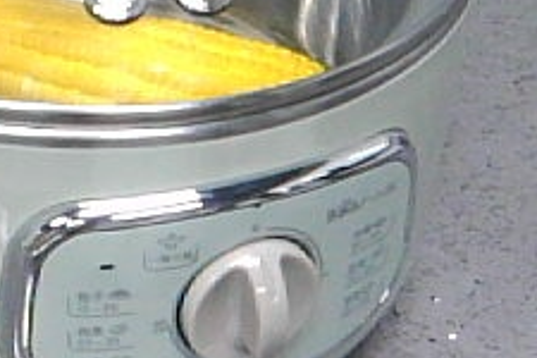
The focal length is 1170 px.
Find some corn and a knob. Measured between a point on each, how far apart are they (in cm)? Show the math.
Corn: at (5, 41), depth ≈ 38.0 cm
Knob: at (249, 301), depth ≈ 29.3 cm
Gap in the image plane ≈ 10.9 cm
Depth gap = 38.0 − 29.3 = 8.7 cm
Distance = √(gap in the image plane² + depth gap²) = √(10.9² + 8.7²) = 13.9 cm
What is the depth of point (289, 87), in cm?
28.0
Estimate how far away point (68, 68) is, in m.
0.371
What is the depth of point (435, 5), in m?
0.315
